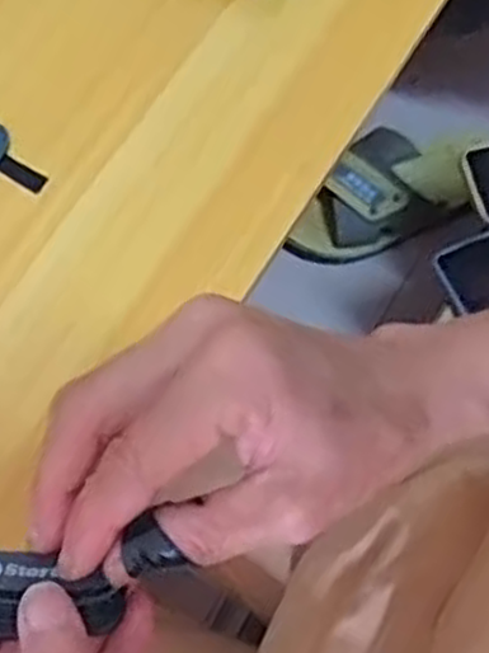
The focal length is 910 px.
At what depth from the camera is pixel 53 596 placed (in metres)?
0.250

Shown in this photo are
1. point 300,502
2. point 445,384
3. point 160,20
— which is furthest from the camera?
point 160,20

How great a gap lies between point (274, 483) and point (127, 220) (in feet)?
0.779

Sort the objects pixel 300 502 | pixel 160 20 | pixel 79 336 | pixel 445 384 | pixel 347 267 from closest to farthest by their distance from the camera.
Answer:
pixel 300 502, pixel 445 384, pixel 79 336, pixel 160 20, pixel 347 267

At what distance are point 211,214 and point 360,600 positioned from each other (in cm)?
20.4

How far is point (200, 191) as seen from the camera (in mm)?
470

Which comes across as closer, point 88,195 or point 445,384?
point 445,384

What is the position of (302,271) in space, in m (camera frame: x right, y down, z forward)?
(0.062, -0.058, 1.006)

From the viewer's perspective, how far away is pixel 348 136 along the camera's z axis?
1.649 feet

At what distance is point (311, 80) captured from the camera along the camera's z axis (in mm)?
503

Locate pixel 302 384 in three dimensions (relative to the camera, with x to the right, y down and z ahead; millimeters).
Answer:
(16, 16, 247)

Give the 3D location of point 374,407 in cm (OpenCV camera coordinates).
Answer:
(3.7, 2.3, 26.6)

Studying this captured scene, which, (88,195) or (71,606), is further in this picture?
(88,195)

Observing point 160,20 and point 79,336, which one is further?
point 160,20

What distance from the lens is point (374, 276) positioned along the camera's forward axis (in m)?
1.020

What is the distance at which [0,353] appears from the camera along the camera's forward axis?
1.422ft

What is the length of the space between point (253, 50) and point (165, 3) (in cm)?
5.5

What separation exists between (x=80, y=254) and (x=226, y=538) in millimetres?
237

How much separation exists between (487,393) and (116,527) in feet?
0.411

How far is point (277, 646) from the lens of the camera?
16.51 inches

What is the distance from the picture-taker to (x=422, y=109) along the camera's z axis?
42.07 inches

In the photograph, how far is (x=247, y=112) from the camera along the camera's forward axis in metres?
0.484

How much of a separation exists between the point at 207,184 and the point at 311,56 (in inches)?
3.85
